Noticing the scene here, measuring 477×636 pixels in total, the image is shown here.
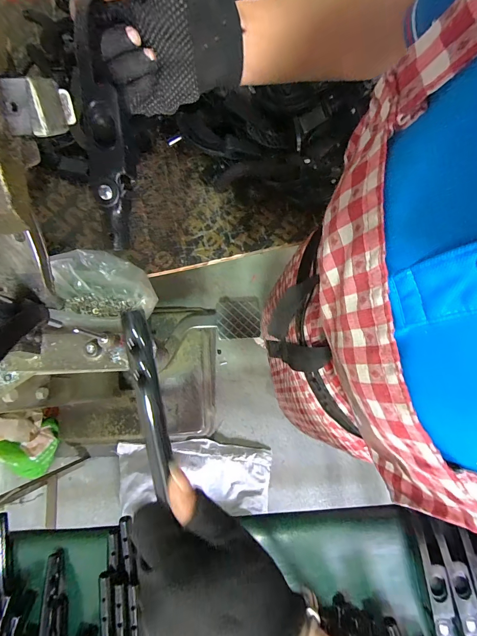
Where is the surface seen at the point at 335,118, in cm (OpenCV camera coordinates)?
(15.5, -31.8, 51.8)

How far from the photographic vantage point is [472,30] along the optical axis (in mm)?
136

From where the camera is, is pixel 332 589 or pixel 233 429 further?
pixel 233 429

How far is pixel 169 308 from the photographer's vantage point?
1253 mm

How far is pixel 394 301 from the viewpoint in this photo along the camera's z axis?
16.1cm

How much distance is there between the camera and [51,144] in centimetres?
54.0

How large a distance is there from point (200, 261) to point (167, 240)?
7.0cm

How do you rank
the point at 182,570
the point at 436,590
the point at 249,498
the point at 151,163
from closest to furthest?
1. the point at 182,570
2. the point at 436,590
3. the point at 151,163
4. the point at 249,498

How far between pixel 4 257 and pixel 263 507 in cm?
113.2

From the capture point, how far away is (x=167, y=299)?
1260mm

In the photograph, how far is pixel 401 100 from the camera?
0.161 meters

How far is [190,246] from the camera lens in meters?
0.551

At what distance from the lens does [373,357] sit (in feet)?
0.578

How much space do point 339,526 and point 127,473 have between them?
874mm

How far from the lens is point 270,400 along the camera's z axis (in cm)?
120.4

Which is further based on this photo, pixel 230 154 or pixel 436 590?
pixel 230 154

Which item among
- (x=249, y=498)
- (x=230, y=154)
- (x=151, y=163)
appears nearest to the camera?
(x=230, y=154)

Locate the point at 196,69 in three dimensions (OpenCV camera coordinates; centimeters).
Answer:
(-3.5, -20.8, 27.2)

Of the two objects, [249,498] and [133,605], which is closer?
[133,605]

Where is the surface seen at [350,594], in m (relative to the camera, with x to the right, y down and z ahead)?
(0.137, 0.340, 0.399)

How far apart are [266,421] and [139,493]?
480 millimetres

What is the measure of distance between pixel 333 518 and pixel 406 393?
0.361 meters

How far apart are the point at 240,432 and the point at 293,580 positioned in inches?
30.80
